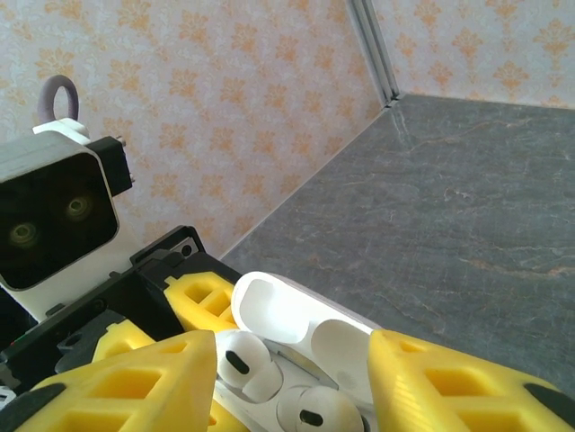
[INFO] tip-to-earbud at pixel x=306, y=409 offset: 4 mm right, 14 mm down, 8 mm back
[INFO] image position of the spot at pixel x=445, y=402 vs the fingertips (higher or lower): lower
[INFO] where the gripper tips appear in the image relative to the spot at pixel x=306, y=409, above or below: above
